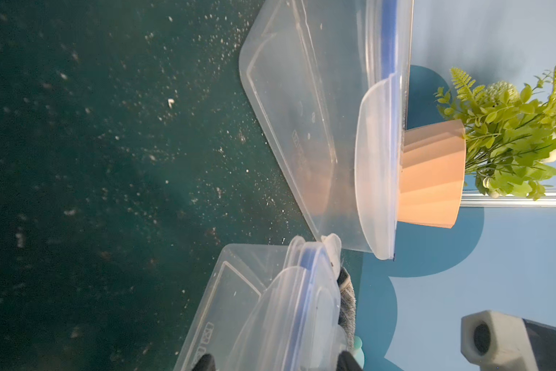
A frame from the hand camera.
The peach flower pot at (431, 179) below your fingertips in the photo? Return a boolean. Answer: False.
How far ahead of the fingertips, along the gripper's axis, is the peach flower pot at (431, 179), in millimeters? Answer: It's 341 mm.
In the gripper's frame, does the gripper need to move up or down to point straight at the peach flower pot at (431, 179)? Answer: Go down.
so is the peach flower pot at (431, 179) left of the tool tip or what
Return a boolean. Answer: False
